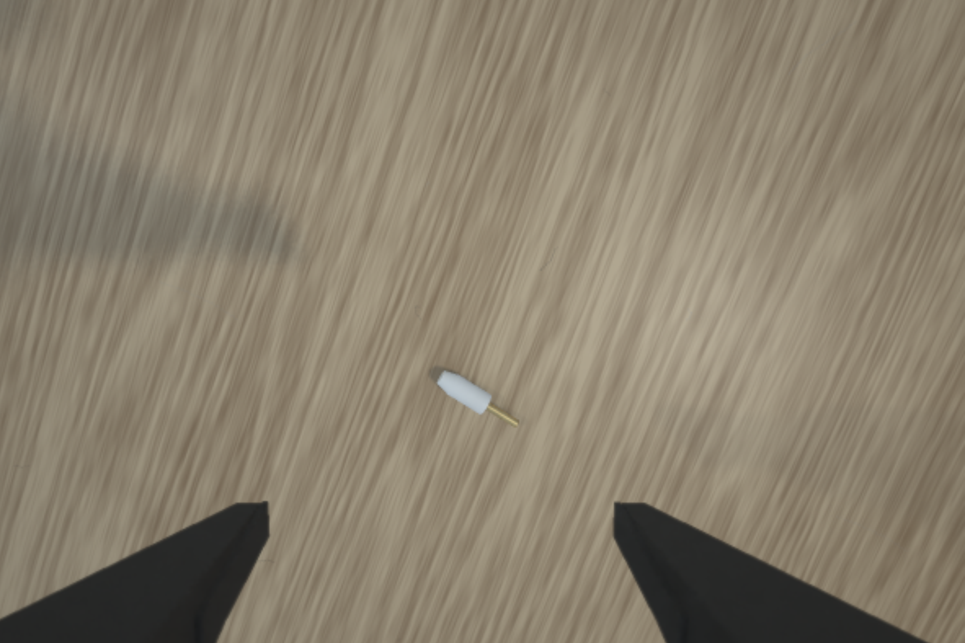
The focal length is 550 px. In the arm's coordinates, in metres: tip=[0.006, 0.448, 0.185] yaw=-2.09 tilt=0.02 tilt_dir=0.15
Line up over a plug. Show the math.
Plug: pixel (472, 397)
Going straight down, the gripper lands at: (445, 333)
Error right in the picture ≈ 0.012 m
Error up in the picture ≈ -0.028 m
Picture right, in the arm's axes = (cos(yaw), sin(yaw)) = (cos(-2.09), sin(-2.09)) = (-0.496, -0.868)
Picture up, in the arm's axes = (-sin(yaw), cos(yaw)) = (0.868, -0.496)
Move = error right · picture right + error up · picture up = 0.012 · (-0.496, -0.868) + (-0.028) · (0.868, -0.496) = (-0.030, 0.003) m
Target = tip + move = (0.006, 0.448) + (-0.030, 0.003) = (-0.024, 0.451) m
Distance to move = √((-0.030)² + 0.003²) = 0.030 m
Lined up before the move (within 0.02 m)? 0.030 ≥ 0.02, so no
